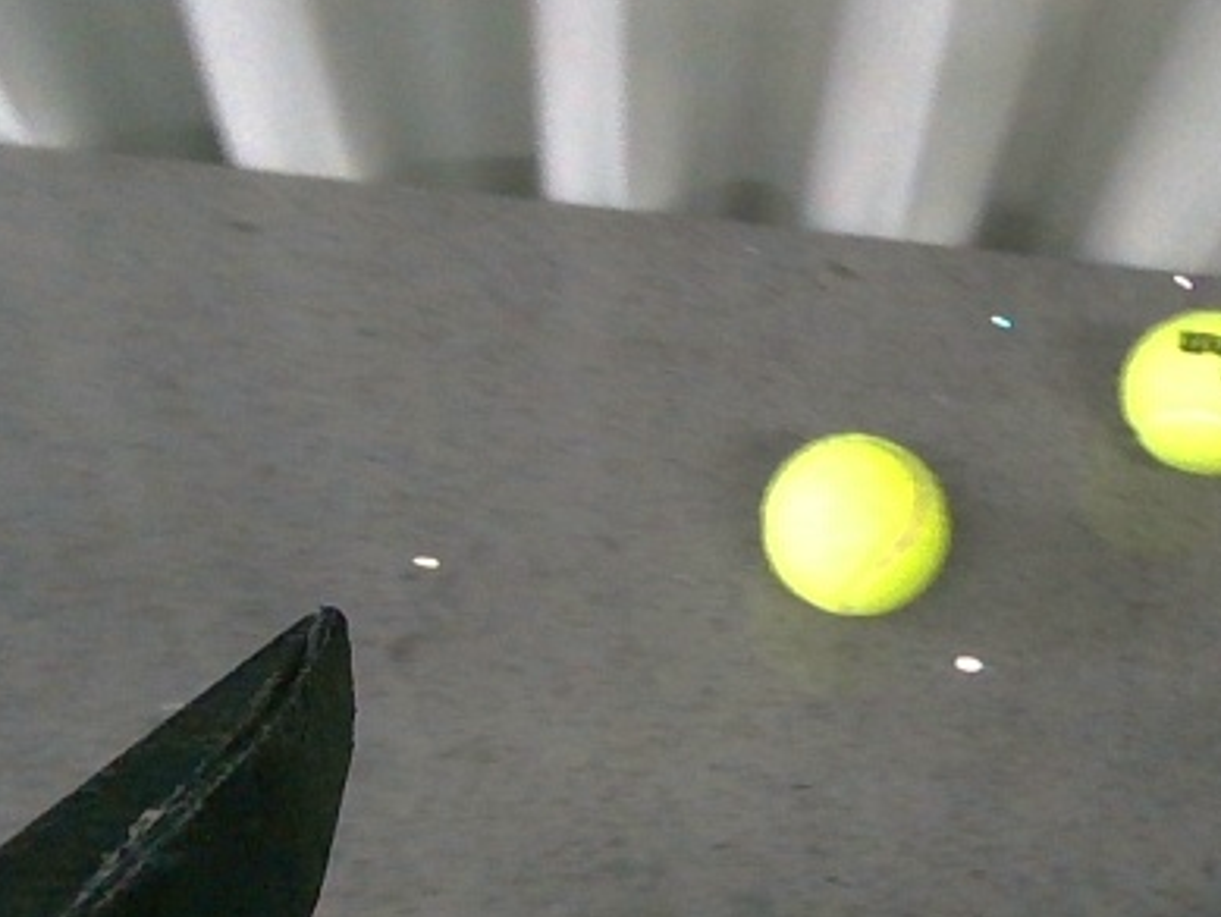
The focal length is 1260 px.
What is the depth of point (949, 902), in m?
0.403
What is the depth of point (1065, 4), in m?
0.514
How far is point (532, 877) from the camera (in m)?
0.393
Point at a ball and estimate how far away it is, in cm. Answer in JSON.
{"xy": [855, 510], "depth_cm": 43.0}
